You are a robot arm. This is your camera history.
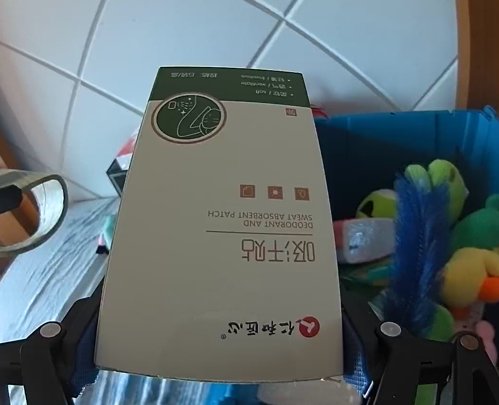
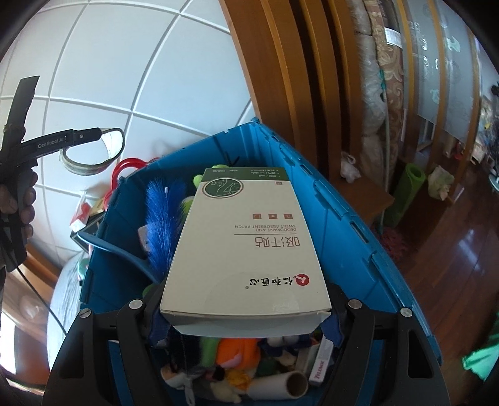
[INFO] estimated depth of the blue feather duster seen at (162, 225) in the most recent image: 262 mm
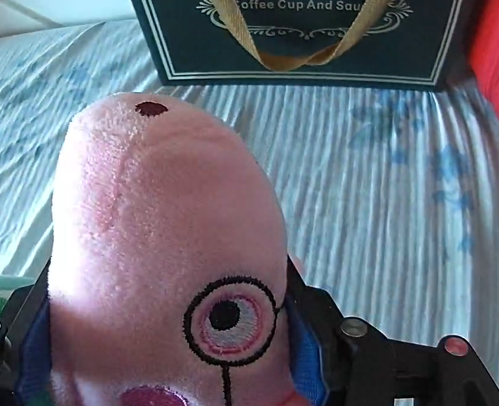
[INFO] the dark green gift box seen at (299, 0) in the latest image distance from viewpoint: 244 mm
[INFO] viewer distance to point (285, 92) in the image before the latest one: 587 mm
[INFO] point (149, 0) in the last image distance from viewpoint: 250 mm
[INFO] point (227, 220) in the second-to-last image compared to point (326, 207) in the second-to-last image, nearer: point (227, 220) in the second-to-last image
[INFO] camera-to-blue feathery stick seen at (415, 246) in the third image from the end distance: 255 mm
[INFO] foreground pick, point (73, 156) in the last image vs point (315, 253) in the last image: point (73, 156) in the last image
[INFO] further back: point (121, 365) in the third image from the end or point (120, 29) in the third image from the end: point (120, 29) in the third image from the end
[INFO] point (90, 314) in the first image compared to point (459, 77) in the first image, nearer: point (90, 314) in the first image
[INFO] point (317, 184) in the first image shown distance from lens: 106 mm
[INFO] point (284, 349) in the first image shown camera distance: 77 mm
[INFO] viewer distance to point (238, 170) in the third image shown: 95 mm
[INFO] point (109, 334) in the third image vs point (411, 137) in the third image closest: point (109, 334) in the third image
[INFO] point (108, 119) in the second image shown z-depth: 526 mm
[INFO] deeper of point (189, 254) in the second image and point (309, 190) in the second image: point (309, 190) in the second image
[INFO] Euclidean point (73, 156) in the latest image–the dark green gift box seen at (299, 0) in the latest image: 228 mm
